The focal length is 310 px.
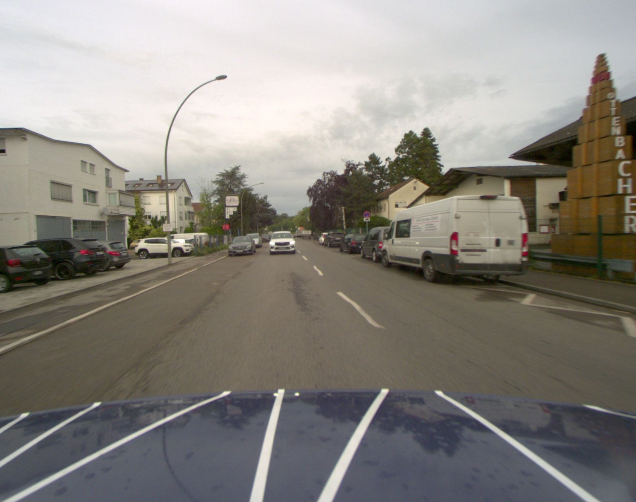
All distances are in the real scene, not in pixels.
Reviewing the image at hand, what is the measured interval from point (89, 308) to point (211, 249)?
18602 mm

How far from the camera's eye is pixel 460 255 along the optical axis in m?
8.55

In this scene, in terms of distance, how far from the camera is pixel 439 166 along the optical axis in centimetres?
6665

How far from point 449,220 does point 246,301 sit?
229 inches

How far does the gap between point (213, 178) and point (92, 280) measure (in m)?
47.4

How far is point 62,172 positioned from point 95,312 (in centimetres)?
2363

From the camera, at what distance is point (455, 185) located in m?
32.4

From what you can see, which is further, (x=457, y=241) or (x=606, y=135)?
(x=606, y=135)

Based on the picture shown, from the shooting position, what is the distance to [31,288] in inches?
397

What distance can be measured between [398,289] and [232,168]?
51.9m

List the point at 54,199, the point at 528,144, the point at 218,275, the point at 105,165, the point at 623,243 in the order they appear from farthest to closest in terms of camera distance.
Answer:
the point at 105,165 > the point at 54,199 > the point at 528,144 > the point at 218,275 > the point at 623,243

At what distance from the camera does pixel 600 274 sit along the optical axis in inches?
372

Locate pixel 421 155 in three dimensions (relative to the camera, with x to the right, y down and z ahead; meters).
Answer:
(21.10, -20.06, 66.55)

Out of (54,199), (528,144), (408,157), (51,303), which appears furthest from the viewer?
(408,157)

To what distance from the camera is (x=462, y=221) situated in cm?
854

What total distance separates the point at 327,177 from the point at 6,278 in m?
57.2

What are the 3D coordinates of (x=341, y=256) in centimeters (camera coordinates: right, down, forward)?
(129, 31, 1952)

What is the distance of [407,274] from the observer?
11.7 metres

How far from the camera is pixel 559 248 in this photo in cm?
1097

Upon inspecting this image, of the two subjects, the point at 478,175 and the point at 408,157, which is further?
the point at 408,157

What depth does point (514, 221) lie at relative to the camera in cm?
867

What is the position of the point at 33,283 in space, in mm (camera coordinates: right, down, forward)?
(-10145, 1180, 9779)

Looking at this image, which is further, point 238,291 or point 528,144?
point 528,144
